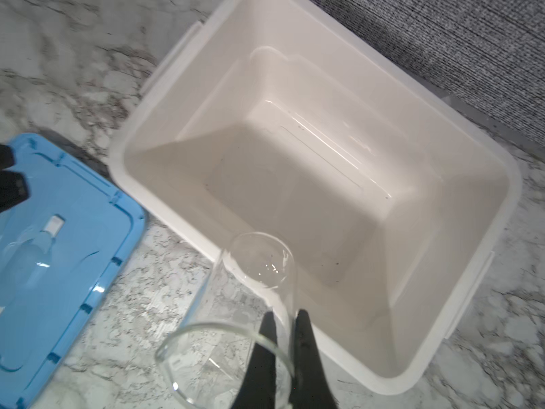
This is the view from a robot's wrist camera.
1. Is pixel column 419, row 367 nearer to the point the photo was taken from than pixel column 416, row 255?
Yes
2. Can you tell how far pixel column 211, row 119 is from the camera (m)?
Looks like 0.288 m.
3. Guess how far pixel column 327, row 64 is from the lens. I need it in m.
Pixel column 327, row 64 sits about 0.243 m away.
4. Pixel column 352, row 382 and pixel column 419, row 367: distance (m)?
Roughly 0.208 m.
